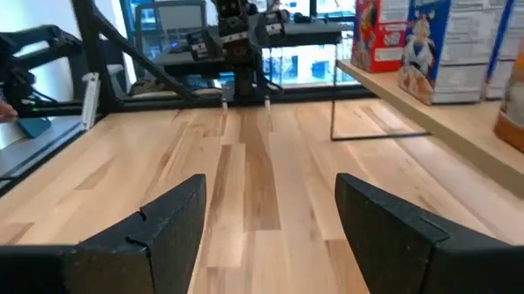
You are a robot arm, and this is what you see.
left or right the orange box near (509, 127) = right
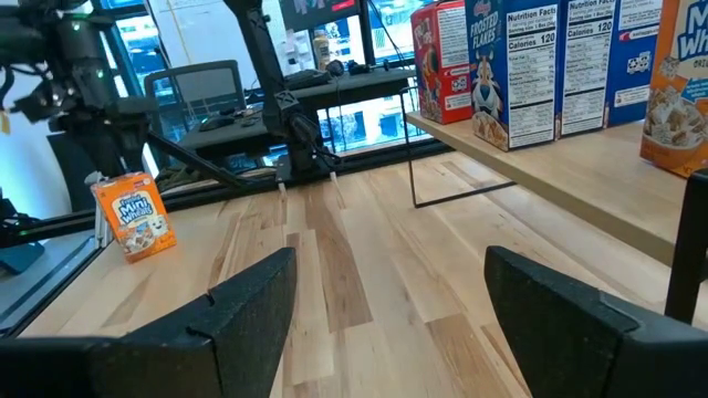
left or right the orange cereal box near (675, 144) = right
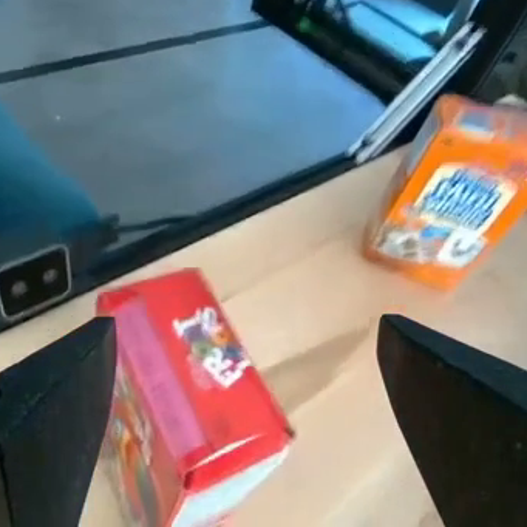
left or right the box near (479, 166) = right
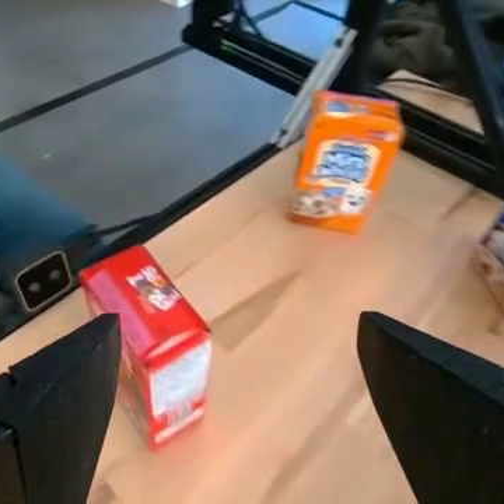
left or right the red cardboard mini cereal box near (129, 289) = left
